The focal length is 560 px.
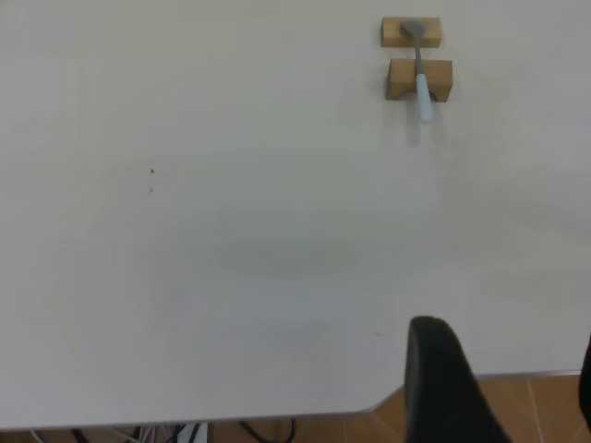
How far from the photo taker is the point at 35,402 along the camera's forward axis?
0.456 metres

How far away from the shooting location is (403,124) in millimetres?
581

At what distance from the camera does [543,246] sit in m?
0.511

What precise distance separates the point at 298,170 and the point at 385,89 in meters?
0.138

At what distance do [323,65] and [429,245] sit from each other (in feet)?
0.790

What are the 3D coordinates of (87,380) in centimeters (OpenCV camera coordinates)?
(-17.4, 12.4, 46.3)

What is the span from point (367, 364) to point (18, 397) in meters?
0.282

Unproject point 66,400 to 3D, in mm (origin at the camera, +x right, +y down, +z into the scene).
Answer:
(-188, 137, 456)

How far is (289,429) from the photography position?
144.2cm

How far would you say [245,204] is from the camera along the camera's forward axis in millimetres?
539

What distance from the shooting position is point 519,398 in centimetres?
147.1

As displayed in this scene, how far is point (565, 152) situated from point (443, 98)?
13.0 cm

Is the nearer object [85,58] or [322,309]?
[322,309]

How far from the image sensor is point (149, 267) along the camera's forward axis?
50.9 cm

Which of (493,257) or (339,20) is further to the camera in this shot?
(339,20)

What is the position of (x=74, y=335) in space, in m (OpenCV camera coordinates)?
(-0.191, 0.091, 0.481)

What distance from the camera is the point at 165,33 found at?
0.646m

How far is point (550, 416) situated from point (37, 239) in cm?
135.1

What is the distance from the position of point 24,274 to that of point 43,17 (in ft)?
1.083

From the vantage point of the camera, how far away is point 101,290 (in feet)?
1.638
